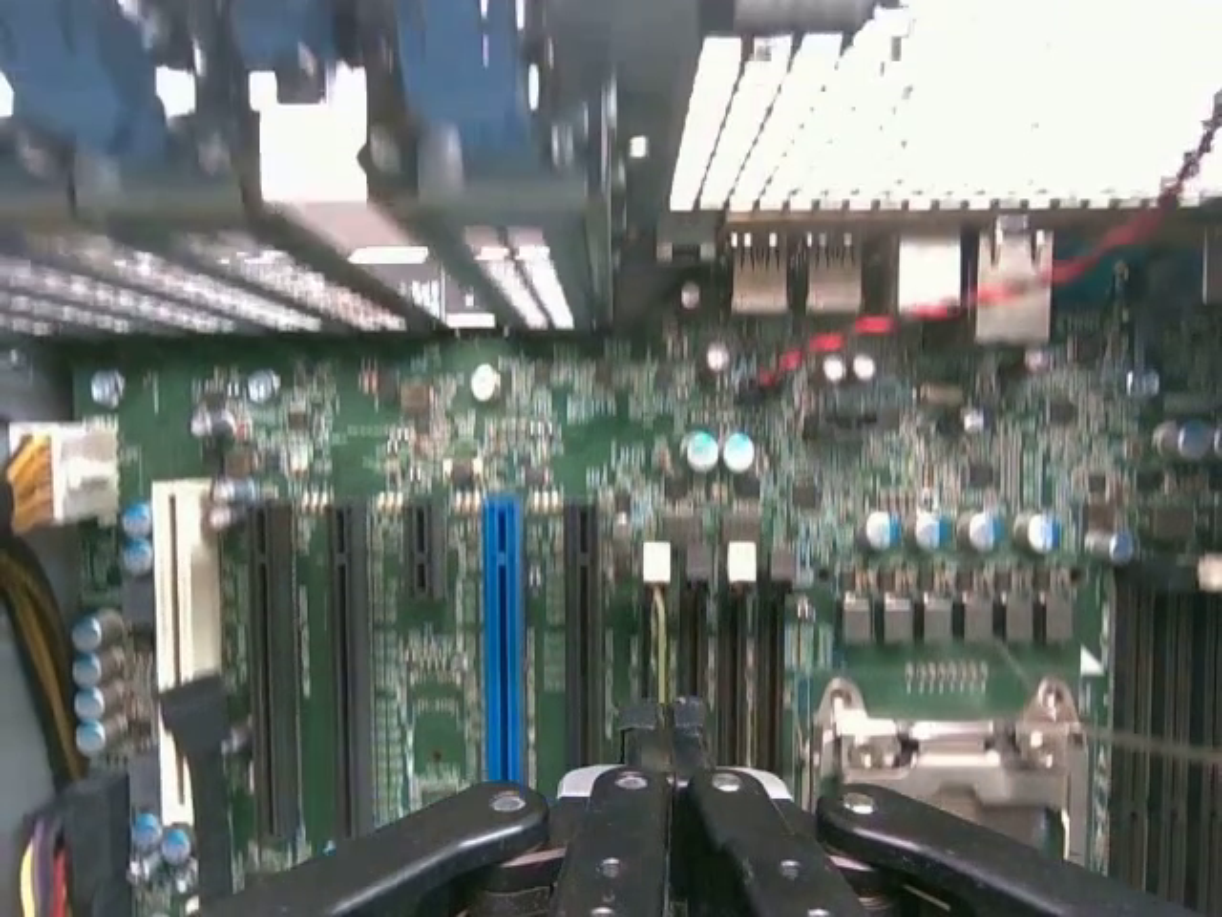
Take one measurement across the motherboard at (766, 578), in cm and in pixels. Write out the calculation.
Real size: about 27.8 cm
Edge pixels: (96, 609), (1176, 560)
Size in pixels = sqrt((1176 - 96)^2 + (609 - 560)^2) = 1081 px
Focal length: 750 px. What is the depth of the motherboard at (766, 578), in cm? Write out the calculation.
Depth = focal length * real size / size in pixels = 750 * 27.8 / 1081 = 19.3 cm
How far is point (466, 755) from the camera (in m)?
0.20
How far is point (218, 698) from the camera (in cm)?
18.5
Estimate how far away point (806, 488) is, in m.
0.20
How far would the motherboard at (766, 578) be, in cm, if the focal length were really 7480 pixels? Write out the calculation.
Depth = focal length * real size / size in pixels = 7480 * 27.8 / 1081 = 192.4 cm
